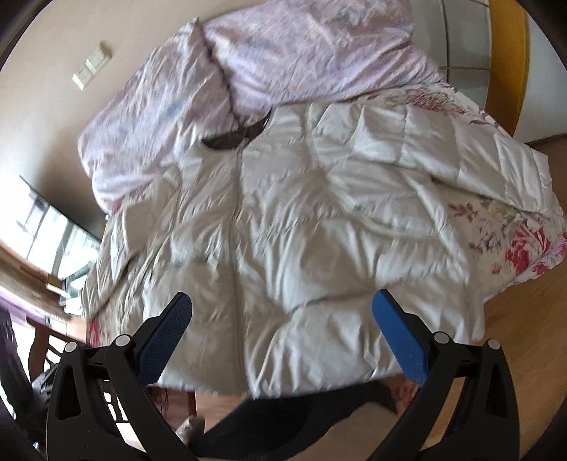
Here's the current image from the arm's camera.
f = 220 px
In terms of distance from the camera, does the point at 372,148 exceed the point at 340,258? Write 1 for yes and 0 for no. 1
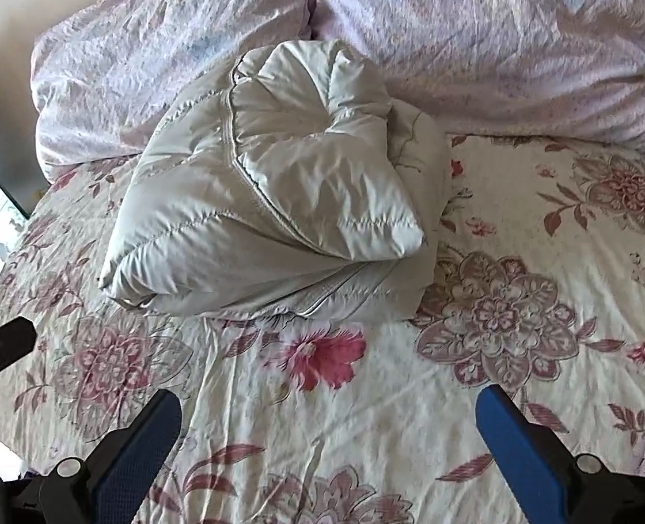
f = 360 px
In terms of distance from the camera, does the point at 160,345 exceed the point at 351,378? Write 1 for yes and 0 for no. 1
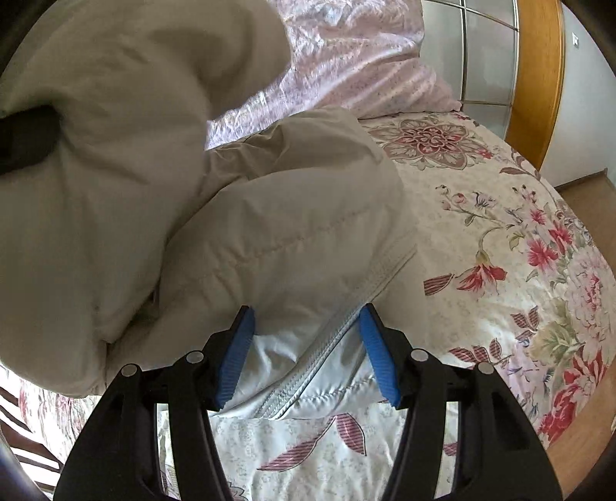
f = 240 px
In terms of distance from the camera, does the point at 353,69 exceed the point at 479,236? Write 1 for yes and 0 for no. 1
